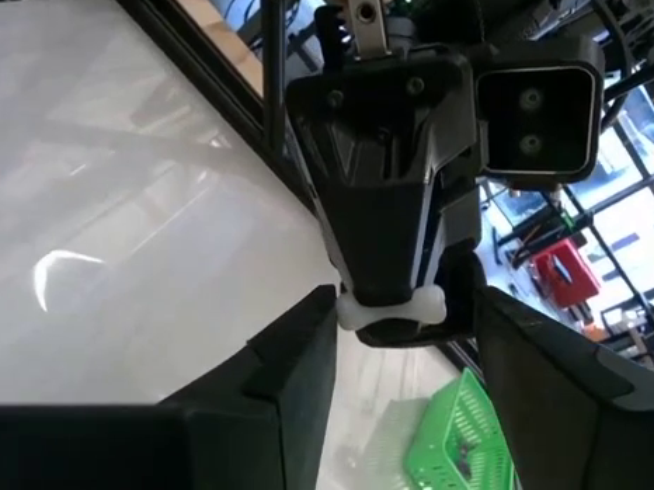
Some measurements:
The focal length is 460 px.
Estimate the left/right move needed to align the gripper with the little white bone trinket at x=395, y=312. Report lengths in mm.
left 6 mm
